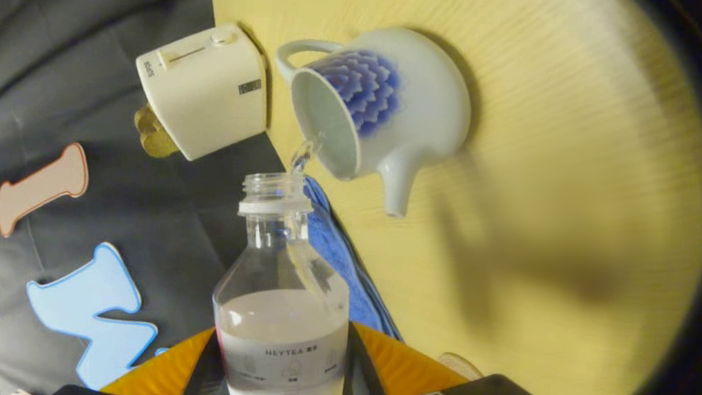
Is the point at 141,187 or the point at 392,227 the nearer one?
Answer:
point at 392,227
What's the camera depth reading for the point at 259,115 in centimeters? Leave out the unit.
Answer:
46
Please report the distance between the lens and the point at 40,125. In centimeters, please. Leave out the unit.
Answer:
39
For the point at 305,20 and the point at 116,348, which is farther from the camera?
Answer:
point at 116,348
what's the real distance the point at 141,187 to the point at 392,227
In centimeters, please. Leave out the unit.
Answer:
51
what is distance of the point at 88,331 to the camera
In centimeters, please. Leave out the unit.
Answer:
37
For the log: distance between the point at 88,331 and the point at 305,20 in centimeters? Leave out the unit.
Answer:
75
